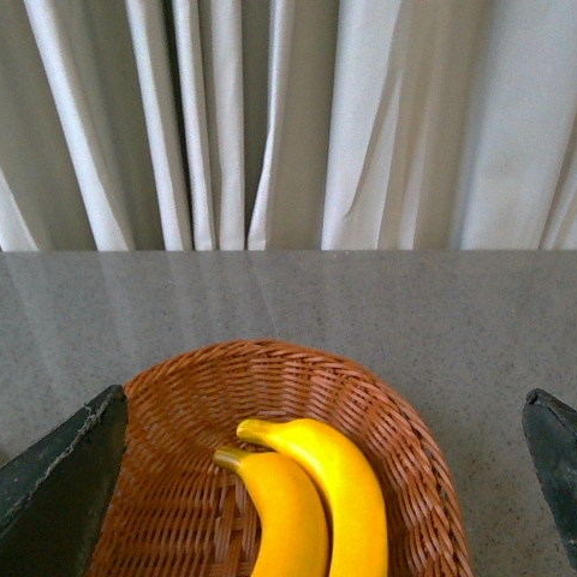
Q: Suppose the picture is rotated 270 degrees clockwise. Is the wicker basket at pixel (180, 519) then in the top or bottom half?
A: Bottom
Q: Within the frame, could more equal-width items be lined up side by side to the left of the wicker basket at pixel (180, 519) than to its right?
A: No
